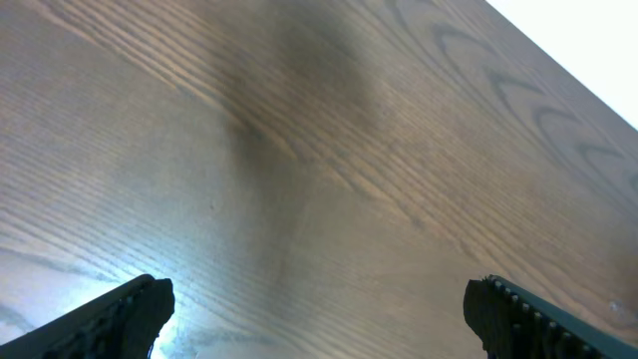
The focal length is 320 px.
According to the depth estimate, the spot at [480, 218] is 434 mm from the camera.
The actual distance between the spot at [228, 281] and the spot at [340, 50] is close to 288 mm.
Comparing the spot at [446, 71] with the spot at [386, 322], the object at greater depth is the spot at [446, 71].
